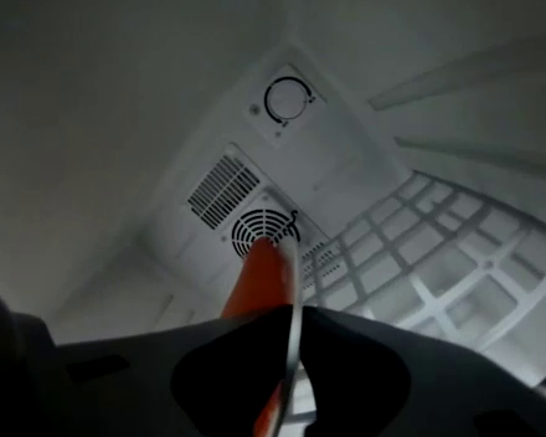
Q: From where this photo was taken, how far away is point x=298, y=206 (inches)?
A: 8 in.
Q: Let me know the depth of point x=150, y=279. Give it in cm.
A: 26 cm.
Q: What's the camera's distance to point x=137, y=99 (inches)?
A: 5 in.
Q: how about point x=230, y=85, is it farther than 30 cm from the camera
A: No.
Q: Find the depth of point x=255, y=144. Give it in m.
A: 0.18 m.
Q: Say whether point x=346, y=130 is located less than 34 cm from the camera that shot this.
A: Yes.
